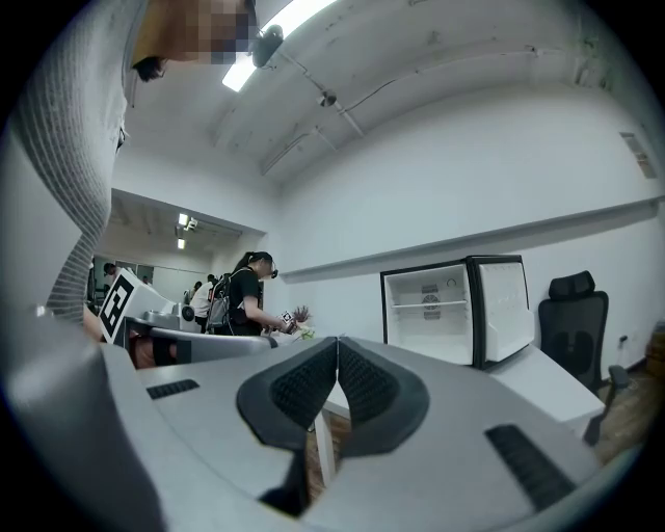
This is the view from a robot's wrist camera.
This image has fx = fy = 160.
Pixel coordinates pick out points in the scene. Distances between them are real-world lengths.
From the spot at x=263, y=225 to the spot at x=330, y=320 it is 6.0 ft.
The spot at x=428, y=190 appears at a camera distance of 4.0 ft.
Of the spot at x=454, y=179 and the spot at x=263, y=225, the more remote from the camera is the spot at x=263, y=225.
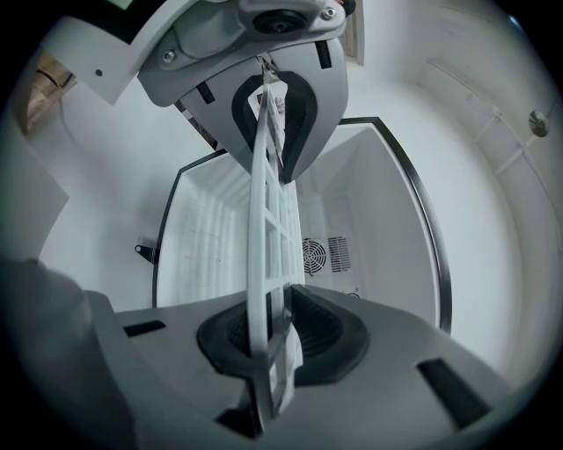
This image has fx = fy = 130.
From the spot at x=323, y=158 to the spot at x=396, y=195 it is 0.5 ft.
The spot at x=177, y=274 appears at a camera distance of 0.7 ft.
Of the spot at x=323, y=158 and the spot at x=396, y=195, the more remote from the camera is the spot at x=323, y=158.
